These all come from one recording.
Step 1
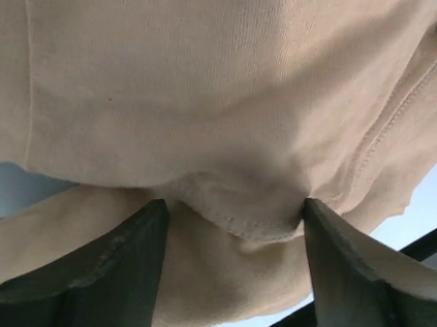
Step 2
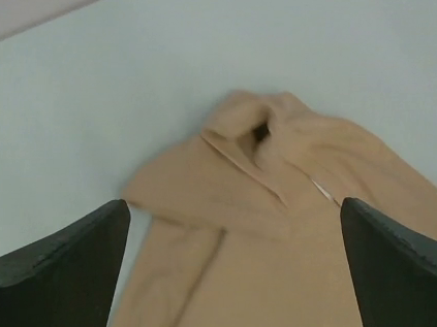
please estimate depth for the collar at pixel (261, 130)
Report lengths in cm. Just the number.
43.4
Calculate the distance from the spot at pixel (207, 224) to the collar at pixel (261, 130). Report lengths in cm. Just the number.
11.5
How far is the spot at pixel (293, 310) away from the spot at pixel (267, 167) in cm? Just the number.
14.9
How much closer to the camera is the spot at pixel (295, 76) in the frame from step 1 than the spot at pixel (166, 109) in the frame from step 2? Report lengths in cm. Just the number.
33.2
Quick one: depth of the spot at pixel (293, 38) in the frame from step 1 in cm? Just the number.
11.0
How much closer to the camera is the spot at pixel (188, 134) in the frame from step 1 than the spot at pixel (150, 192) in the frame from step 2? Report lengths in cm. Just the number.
29.7
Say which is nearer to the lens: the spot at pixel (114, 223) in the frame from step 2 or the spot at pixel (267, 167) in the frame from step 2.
spot at pixel (114, 223) in the frame from step 2
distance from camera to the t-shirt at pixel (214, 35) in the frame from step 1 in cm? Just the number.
10.6
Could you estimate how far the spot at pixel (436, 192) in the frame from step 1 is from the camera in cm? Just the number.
29.3
